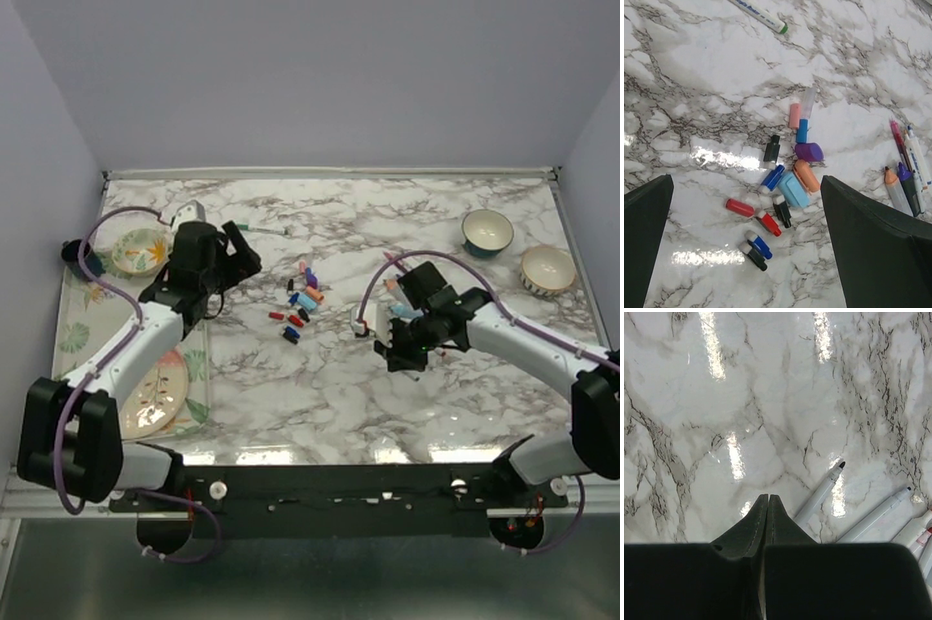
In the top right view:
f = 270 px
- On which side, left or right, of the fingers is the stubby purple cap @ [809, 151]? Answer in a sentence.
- Compared with the jaws, the stubby purple cap @ [809, 151] is off to the right.
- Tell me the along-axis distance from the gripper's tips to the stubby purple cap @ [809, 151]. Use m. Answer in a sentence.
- The gripper's remaining advance to be level with the stubby purple cap @ [809, 151] is 0.117 m.
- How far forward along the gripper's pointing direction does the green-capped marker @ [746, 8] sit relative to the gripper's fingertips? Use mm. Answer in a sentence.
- Moving straight along its axis, the tool tip reaches the level of the green-capped marker @ [746, 8] after 240 mm.
